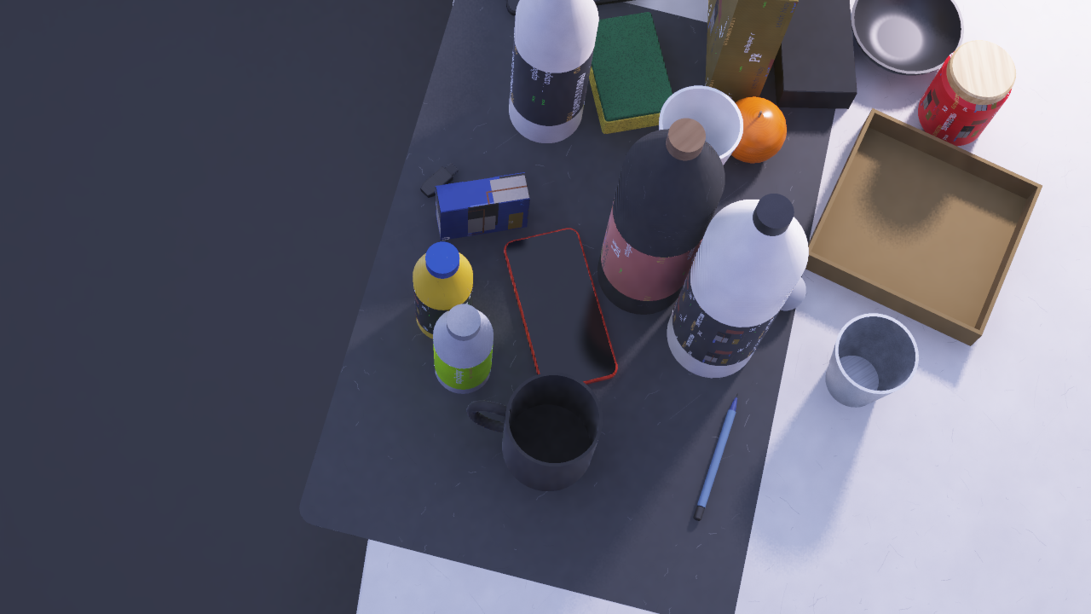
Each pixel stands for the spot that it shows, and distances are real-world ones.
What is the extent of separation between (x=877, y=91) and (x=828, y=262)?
0.727 feet

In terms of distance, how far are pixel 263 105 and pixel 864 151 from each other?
1.056 meters

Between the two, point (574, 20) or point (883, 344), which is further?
point (883, 344)

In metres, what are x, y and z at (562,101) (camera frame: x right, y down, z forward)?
(0.017, -0.198, 1.435)

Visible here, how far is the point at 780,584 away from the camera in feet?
4.540

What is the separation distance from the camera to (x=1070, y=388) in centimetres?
146.4

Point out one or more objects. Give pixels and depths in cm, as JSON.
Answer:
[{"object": "pen", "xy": [715, 461], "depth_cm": 141.1}, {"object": "phone", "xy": [560, 306], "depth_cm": 145.3}]

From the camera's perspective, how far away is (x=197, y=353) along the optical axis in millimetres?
2123

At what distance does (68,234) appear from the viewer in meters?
2.171

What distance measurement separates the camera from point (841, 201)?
59.57 inches

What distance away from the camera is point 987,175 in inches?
59.84

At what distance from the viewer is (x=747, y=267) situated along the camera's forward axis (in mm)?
1208

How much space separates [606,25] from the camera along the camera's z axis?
1528 mm

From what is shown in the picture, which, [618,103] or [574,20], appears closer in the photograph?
[574,20]

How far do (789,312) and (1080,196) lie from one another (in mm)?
337

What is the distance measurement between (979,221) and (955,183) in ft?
0.151

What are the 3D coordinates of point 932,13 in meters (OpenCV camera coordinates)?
(0.411, -0.312, 1.581)
